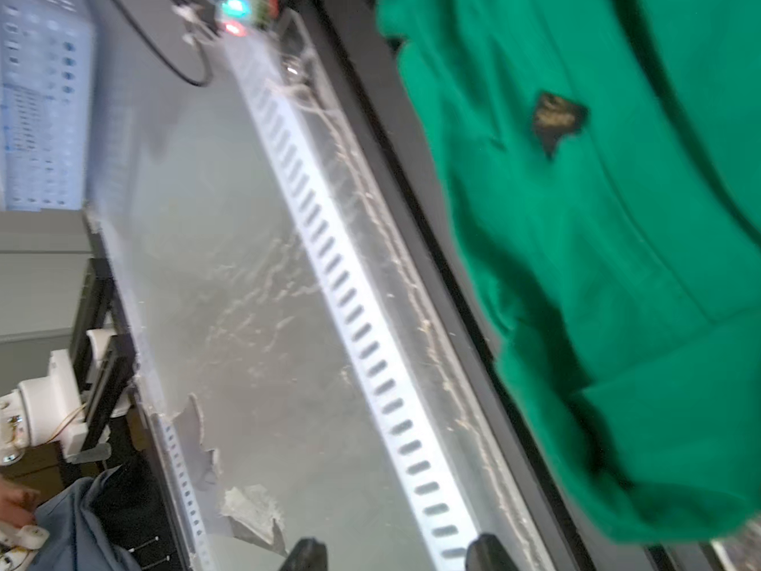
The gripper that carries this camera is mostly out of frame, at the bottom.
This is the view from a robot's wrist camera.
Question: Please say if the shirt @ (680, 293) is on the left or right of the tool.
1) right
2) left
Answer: 1

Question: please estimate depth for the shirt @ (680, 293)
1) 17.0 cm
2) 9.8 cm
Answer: 2

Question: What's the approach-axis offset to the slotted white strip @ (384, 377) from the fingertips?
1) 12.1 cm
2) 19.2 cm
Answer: 1

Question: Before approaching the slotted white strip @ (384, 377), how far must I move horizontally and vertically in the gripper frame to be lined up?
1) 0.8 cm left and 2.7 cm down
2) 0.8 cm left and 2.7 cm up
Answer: 1

